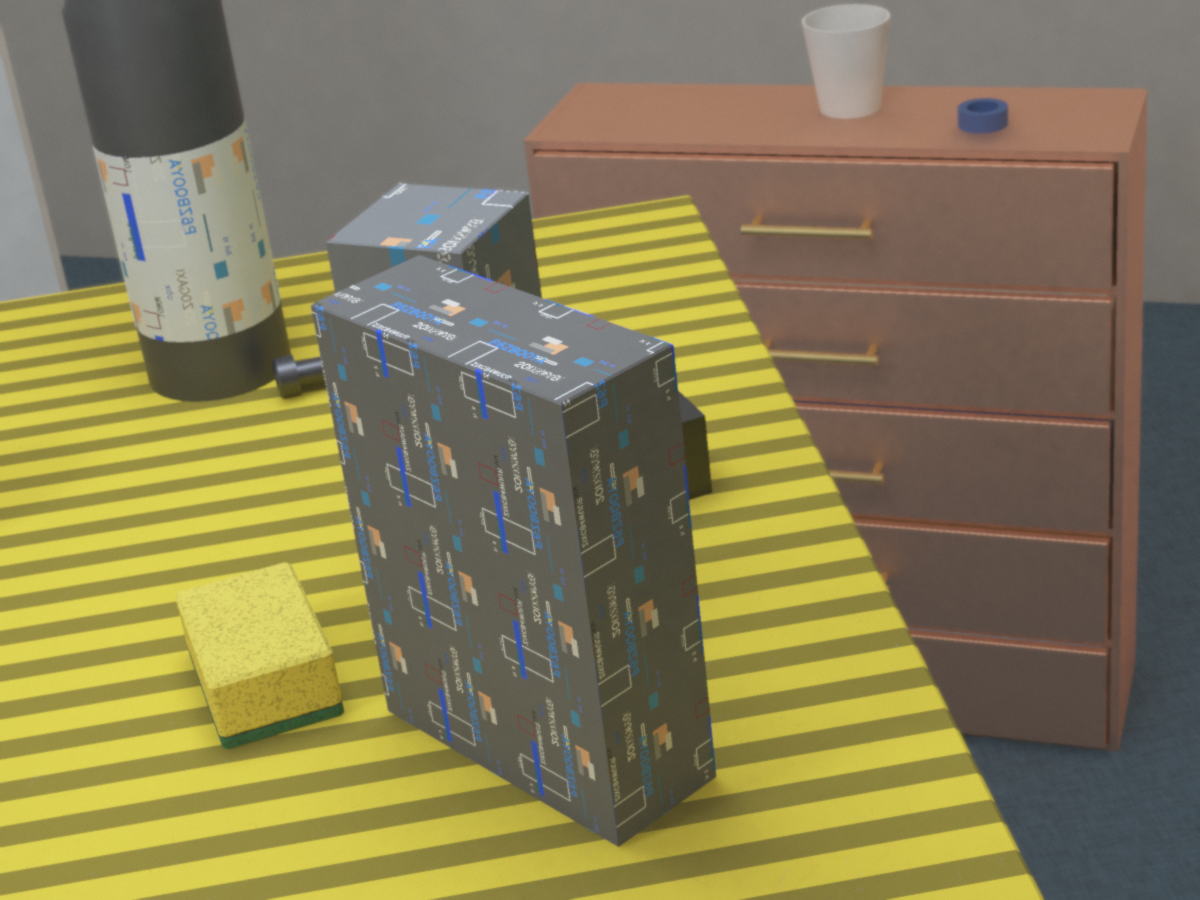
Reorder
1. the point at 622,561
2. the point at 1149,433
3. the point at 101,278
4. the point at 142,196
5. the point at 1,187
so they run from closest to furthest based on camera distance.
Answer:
the point at 622,561 < the point at 142,196 < the point at 1,187 < the point at 1149,433 < the point at 101,278

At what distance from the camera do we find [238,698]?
0.924 m

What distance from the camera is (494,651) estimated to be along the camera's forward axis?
85.4 cm

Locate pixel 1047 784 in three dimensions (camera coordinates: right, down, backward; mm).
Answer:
(498, 372, -2328)

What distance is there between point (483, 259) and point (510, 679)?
0.197m

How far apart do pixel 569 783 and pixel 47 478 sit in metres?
0.458

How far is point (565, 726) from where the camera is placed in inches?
32.97

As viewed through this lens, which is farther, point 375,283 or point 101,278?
point 101,278

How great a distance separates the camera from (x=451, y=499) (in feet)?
2.723

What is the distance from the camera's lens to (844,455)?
2273 millimetres

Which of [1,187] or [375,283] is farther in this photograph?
[1,187]

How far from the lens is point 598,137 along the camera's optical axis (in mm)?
2207

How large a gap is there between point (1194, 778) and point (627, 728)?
5.369ft

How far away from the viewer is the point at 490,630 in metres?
0.850

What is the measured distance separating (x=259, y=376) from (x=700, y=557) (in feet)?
1.136

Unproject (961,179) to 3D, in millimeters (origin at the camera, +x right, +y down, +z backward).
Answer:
(358, -268, -2073)

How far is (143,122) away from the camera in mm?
1159

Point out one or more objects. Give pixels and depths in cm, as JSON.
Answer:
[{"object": "box", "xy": [524, 537], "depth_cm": 80.2}]
